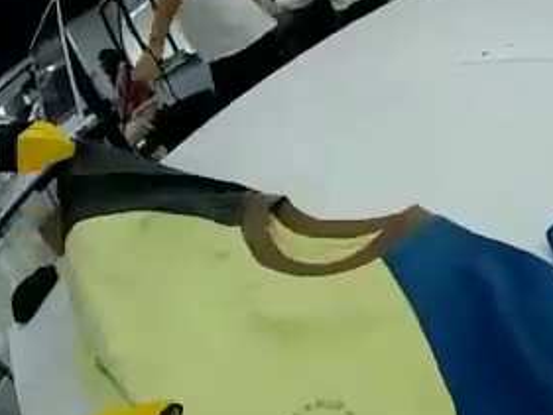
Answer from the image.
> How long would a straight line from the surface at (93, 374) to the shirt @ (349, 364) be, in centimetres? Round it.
23 cm.
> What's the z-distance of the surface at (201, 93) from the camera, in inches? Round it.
104 in.
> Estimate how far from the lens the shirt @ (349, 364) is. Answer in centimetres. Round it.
18 cm.
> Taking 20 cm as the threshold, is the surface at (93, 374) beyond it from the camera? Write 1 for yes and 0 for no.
1
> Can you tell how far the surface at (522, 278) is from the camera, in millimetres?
152 mm.
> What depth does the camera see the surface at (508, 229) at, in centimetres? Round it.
20 cm.
